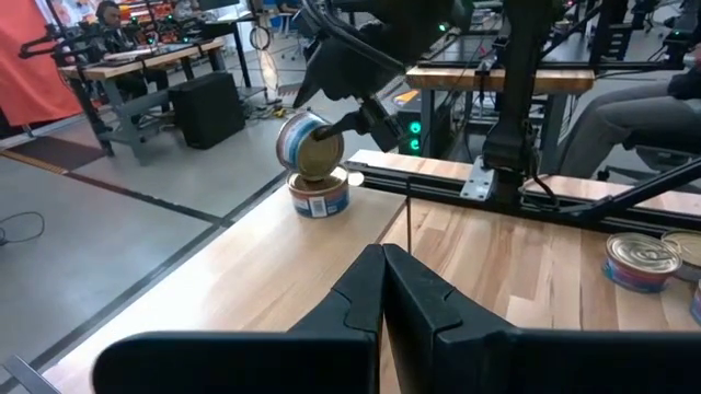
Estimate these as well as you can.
Q: Looking at this image, would you say the seated tin seen at (319, 195) sits more than 0.22 m from the gripper's fingertips in a direct line? Reply YES or NO.
A: YES.
Q: Is the carried tin seen at (305, 148) located right or left of the gripper in the camera view?
A: Left.
